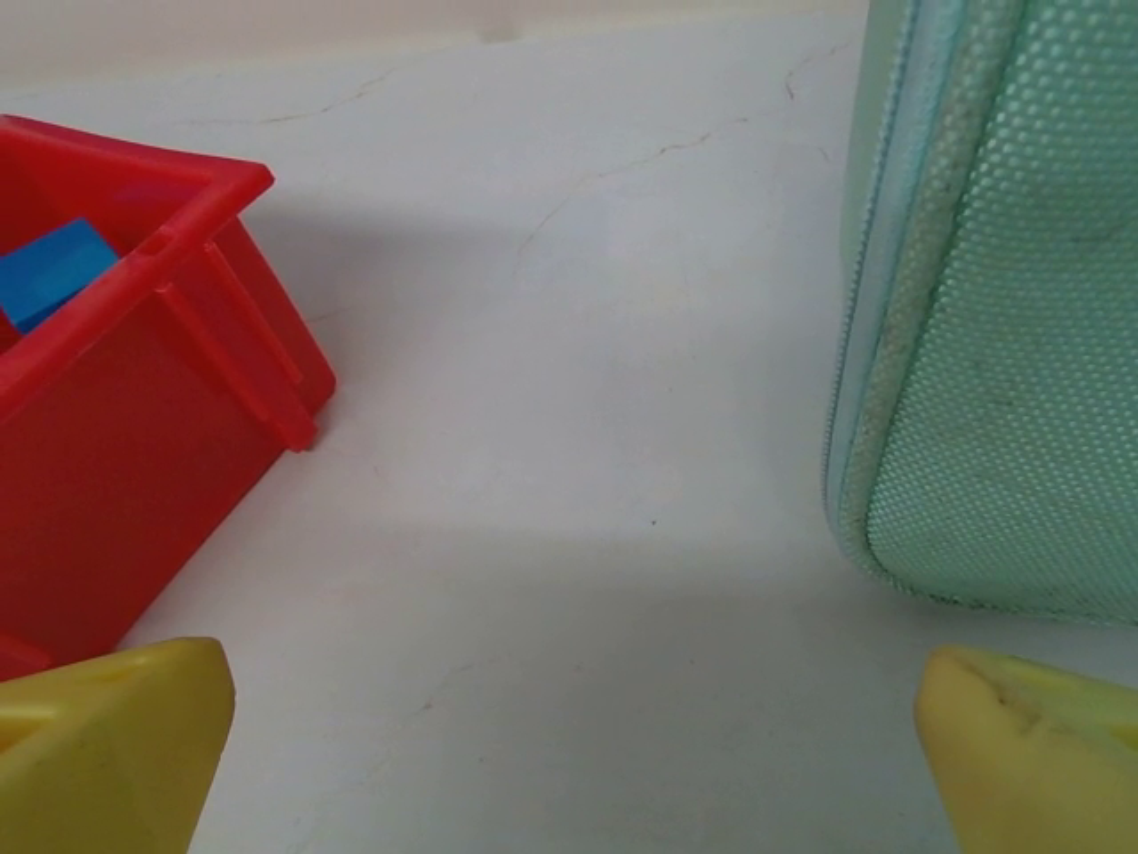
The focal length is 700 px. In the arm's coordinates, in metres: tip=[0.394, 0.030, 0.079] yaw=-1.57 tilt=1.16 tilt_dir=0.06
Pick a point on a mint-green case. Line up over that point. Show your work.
Mint-green case: pixel (1014, 303)
Where the gripper would land: (618, 789)
Gap right in the image ≈ 0.059 m
Gap up in the image ≈ 0.032 m
Image right, in the arm's axes = (cos(yaw), sin(yaw)) = (cos(-1.57), sin(-1.57)) = (0.001, -1.000)
Image up, in the arm's axes = (-sin(yaw), cos(yaw)) = (1.000, 0.001)
Move = gap right × image right + gap up × image up = 0.059 × (0.001, -1.000) + 0.032 × (1.000, 0.001) = (0.032, -0.059) m
New position = tip + move = (0.394, 0.030) + (0.032, -0.059) = (0.426, -0.029) m
Length of the move = √(0.032² + (-0.059)²) = 0.067 m
Lined up before moving (within 0.02 m)? 0.067 ≥ 0.02, so no
